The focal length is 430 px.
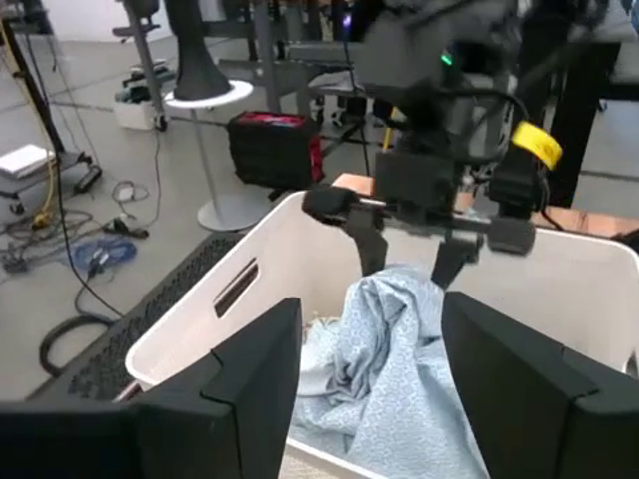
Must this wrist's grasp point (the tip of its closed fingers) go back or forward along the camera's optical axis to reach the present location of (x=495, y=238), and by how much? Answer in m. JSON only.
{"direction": "forward", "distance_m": 0.215}

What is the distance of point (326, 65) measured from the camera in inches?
108.47

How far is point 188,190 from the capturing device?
2.757 metres

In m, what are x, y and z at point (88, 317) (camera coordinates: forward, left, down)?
(1.820, 0.961, 0.325)

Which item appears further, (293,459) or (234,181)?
(234,181)

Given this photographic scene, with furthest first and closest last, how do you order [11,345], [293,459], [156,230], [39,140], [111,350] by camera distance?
[39,140], [156,230], [11,345], [111,350], [293,459]

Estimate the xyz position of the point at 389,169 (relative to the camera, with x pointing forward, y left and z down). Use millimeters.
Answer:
(311, -51, -50)

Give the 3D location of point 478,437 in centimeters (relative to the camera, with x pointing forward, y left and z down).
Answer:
(8.5, -3.2, 4.0)

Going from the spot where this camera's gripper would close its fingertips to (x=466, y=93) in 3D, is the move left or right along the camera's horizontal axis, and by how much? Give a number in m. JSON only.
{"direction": "right", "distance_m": 0.084}

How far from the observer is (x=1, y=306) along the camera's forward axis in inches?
76.34

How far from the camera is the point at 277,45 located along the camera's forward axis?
2849 mm

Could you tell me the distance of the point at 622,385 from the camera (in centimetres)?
6.1

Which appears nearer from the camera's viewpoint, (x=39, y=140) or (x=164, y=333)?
(x=164, y=333)

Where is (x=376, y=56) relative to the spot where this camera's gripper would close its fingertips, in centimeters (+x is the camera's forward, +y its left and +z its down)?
(16.8, -2.2, -13.8)

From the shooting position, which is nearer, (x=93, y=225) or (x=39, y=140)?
(x=93, y=225)

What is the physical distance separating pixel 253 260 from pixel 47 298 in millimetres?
1894

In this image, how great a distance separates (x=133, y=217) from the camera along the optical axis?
8.273 ft

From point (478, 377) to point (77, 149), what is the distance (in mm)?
3683

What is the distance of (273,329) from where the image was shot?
8.4cm

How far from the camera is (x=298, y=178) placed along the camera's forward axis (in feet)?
8.139

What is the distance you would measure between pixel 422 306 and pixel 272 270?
212 mm

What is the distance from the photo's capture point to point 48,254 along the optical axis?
7.401 feet

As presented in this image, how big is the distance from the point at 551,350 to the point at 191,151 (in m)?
3.456

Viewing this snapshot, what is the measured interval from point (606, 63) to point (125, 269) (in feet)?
6.663

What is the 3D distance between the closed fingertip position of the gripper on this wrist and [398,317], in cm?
26.9

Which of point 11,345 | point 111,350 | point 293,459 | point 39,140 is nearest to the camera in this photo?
point 293,459

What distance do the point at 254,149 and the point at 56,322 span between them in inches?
52.24
